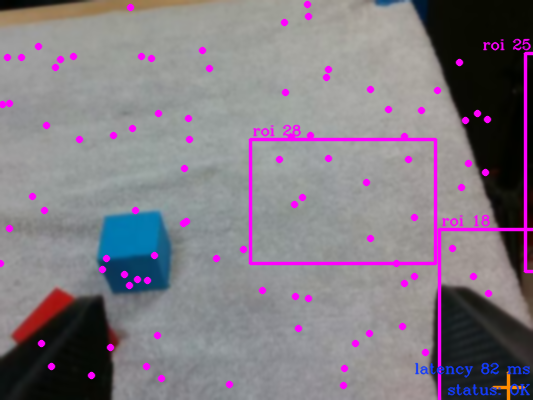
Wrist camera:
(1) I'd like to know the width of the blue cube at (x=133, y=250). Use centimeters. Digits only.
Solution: 5.3
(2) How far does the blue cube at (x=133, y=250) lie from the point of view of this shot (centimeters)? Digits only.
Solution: 37.1
